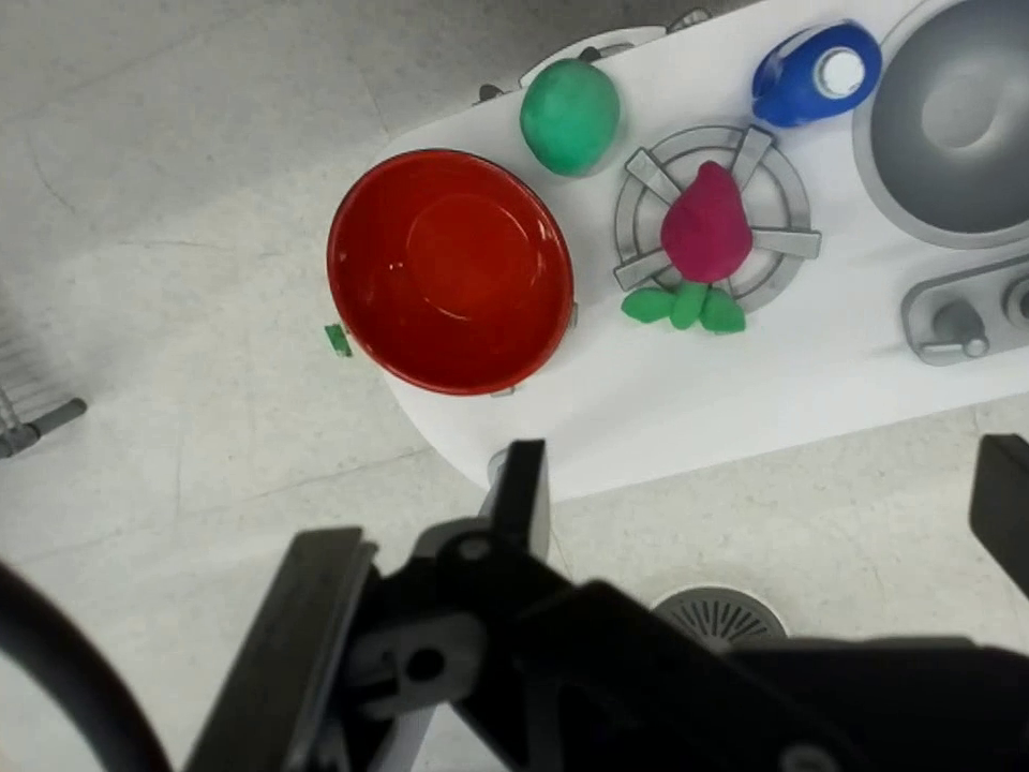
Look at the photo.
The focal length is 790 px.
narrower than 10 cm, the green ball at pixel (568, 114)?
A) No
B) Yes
B)

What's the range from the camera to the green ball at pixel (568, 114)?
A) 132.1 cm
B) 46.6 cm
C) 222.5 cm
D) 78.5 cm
B)

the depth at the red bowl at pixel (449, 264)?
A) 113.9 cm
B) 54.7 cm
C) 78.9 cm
B)

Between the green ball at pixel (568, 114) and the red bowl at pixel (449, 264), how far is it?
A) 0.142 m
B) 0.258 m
A)

